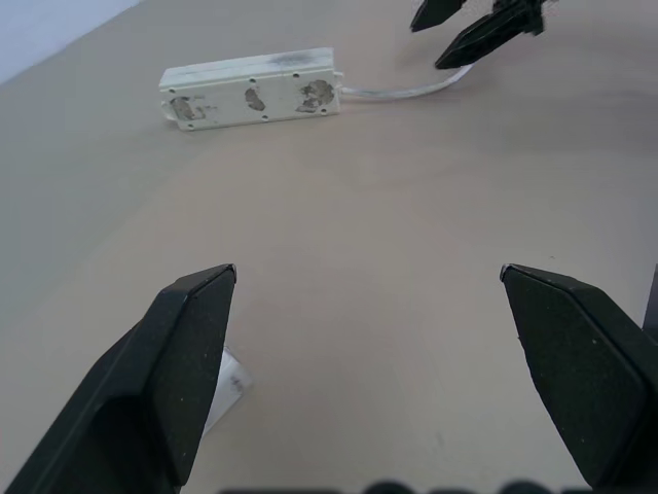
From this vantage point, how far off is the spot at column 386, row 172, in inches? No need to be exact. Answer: The depth of the spot at column 386, row 172 is 13 inches.
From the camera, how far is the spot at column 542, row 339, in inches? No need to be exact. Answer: Relative to the camera, the spot at column 542, row 339 sits at a depth of 3 inches.
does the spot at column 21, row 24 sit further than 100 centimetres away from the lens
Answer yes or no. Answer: No
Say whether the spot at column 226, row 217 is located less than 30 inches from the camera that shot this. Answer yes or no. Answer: Yes
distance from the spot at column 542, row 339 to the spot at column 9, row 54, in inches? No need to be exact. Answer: Measured in 3D, the distance from the spot at column 542, row 339 to the spot at column 9, row 54 is 28 inches.
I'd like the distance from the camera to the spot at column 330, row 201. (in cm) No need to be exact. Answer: The depth of the spot at column 330, row 201 is 32 centimetres.
